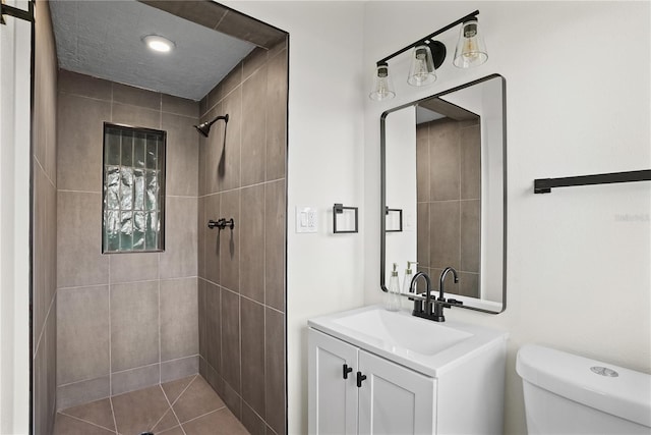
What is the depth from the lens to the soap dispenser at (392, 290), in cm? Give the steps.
Opposite edges: (393, 263), (393, 311)
True size across the line of sight: about 23.4 cm
Size in pixels = 311 - 263 = 48 px
Focal length: about 350 px
Distance = focal length * true size / size in pixels = 350 * 23.4 / 48 = 170.6 cm
